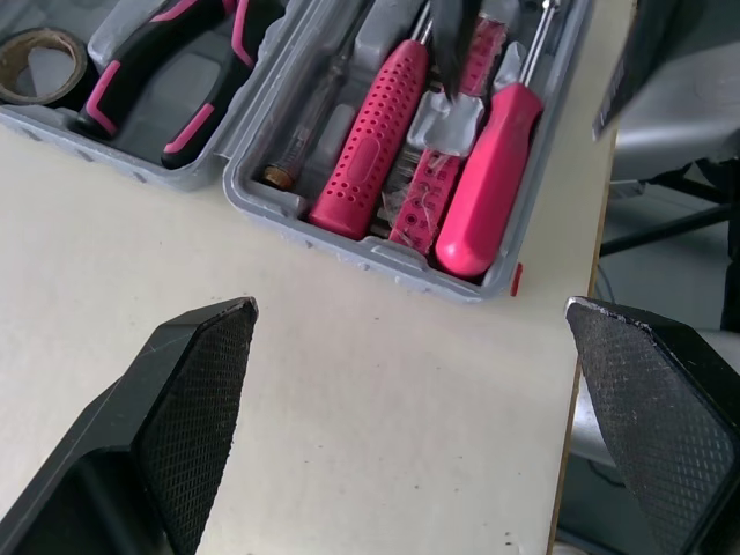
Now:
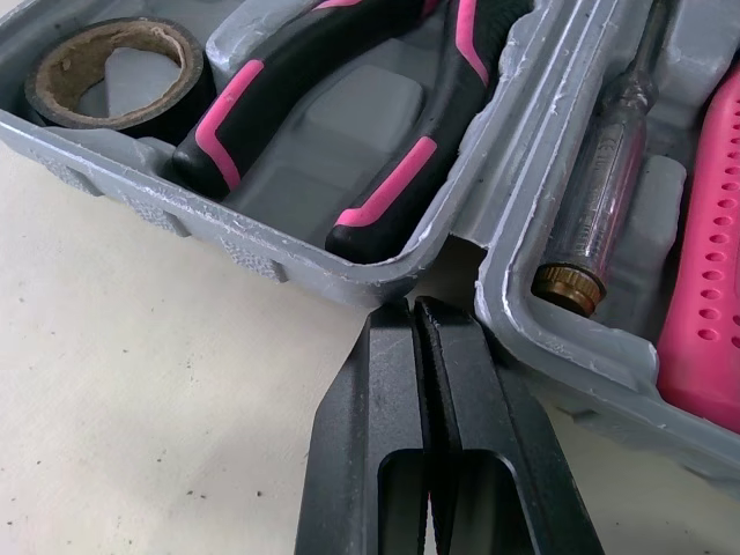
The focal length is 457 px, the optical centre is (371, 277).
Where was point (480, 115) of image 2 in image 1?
[241, 88]
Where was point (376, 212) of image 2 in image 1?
[180, 145]
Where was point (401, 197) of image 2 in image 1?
[193, 136]
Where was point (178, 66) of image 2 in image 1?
[73, 60]
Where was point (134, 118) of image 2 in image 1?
[52, 97]
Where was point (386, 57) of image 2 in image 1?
[203, 45]
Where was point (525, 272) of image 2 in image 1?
[244, 169]
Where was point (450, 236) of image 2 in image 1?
[213, 154]
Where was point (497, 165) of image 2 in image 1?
[241, 117]
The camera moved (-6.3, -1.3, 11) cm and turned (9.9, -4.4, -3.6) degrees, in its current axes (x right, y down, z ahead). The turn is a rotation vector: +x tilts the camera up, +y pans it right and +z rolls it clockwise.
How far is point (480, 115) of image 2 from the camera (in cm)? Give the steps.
In image 1: (241, 88)
Lens distortion: small
With the camera's turn undone = (241, 88) rotated by (-9.9, 4.4, 3.6) degrees = (293, 171)
Parallax in x = 293 − 480 = -187 px
Pixels from centre = 293 − 371 = -78 px
Depth = (focal length × move right − pixels from centre × move ahead) / parallax = (457 × (-6.3) − (-78) × 11) / (-187) = (-2879.1 − (-858)) / (-187) = -2021.1 / (-187) = 10.8 cm
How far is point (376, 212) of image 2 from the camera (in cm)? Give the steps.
In image 1: (180, 145)
Lens distortion: small
With the camera's turn undone = (180, 145) rotated by (-9.9, 4.4, 3.6) degrees = (232, 220)
Parallax in x = 232 − 376 = -144 px
Pixels from centre = 232 − 371 = -139 px
Depth = (focal length × move right − pixels from centre × move ahead) / parallax = (457 × (-6.3) − (-139) × 11) / (-144) = (-2879.1 − (-1529)) / (-144) = -1350.1 / (-144) = 9.4 cm
